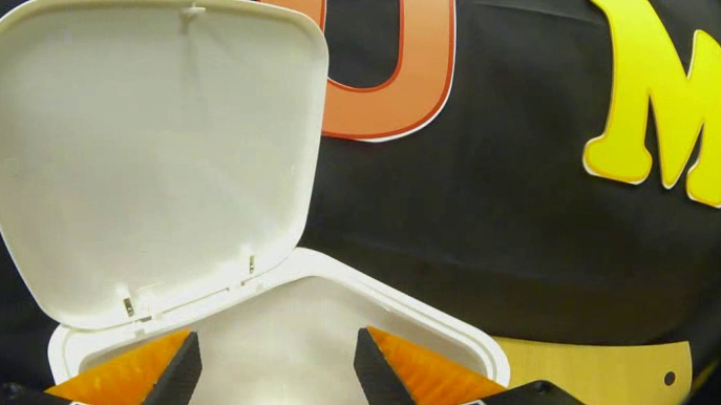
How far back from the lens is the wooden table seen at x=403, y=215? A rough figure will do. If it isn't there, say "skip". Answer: skip
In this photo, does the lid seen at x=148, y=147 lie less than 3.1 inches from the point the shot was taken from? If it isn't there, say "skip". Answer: nope
